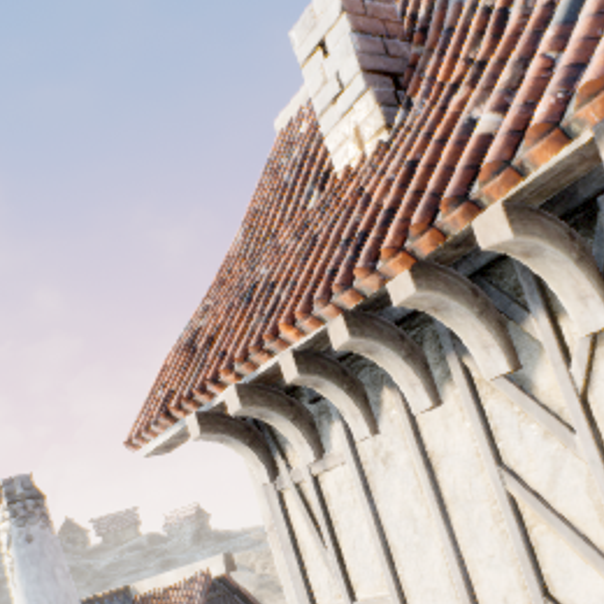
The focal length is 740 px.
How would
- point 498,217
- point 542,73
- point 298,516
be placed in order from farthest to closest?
point 298,516 → point 542,73 → point 498,217

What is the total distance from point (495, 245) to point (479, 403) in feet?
3.15

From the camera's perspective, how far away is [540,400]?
10.4 feet

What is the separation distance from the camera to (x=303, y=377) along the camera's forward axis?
3931mm

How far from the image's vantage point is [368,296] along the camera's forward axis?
3427 mm

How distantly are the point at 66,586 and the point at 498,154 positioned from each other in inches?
393

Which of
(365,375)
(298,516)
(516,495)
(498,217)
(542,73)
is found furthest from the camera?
(298,516)

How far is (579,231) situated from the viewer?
301 centimetres

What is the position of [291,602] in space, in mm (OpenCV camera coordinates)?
(-70, 2093, 4871)

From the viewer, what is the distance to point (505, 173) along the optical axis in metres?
2.62

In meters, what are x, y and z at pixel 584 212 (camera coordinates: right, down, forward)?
(1.11, -0.32, 2.99)

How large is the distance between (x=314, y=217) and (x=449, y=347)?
1687mm

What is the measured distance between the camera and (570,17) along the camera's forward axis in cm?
325

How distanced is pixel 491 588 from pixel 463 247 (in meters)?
1.64

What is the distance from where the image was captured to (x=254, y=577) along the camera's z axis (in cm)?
5785

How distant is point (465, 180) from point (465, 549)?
1.82 meters

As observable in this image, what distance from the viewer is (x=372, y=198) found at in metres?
3.81

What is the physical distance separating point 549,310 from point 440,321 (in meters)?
0.59

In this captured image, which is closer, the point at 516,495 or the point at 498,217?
the point at 498,217

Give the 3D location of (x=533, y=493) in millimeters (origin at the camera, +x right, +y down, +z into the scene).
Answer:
(1025, 860, 3183)

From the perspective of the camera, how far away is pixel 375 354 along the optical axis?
3.65 metres

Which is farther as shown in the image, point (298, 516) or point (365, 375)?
point (298, 516)

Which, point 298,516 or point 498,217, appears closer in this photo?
point 498,217
